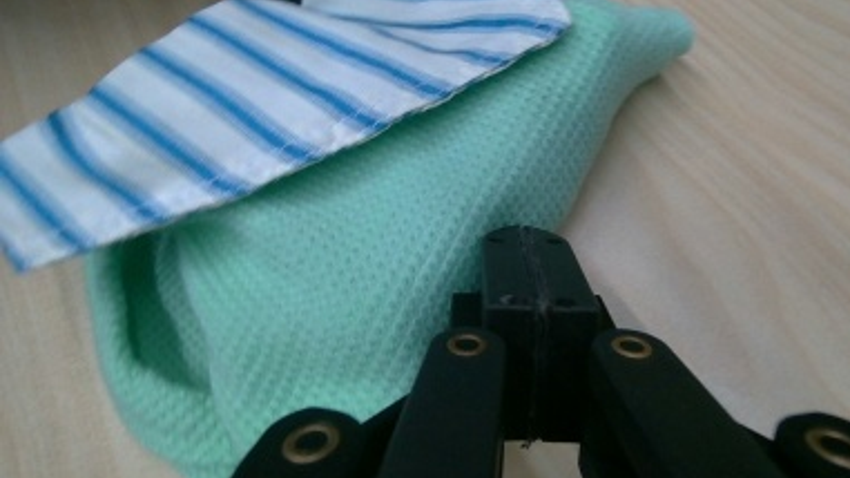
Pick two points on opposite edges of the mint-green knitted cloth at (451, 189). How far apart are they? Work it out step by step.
Real size ≈ 17.9 cm
Endpoints: (119, 408), (690, 33)
Size in the image = sqrt((690 - 119)^2 + (408 - 33)^2) = 683 px
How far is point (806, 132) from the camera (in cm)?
13.7
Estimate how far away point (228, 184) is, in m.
0.10
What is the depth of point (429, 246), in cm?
8.9
